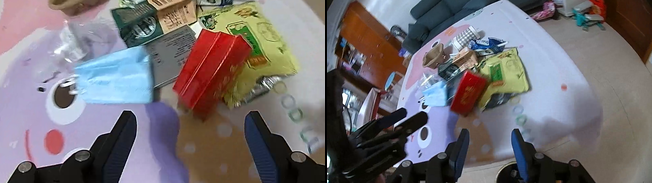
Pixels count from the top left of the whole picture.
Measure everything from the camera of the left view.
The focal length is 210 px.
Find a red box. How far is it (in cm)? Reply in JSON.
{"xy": [211, 67], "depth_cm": 19.7}
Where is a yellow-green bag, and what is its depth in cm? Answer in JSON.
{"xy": [260, 50], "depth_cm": 25.1}
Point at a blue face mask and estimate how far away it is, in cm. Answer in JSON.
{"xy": [117, 77], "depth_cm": 21.7}
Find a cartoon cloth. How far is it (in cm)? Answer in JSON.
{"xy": [29, 104], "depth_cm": 23.7}
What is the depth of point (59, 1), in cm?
29.8
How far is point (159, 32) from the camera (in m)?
0.270
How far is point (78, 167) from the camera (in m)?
0.065
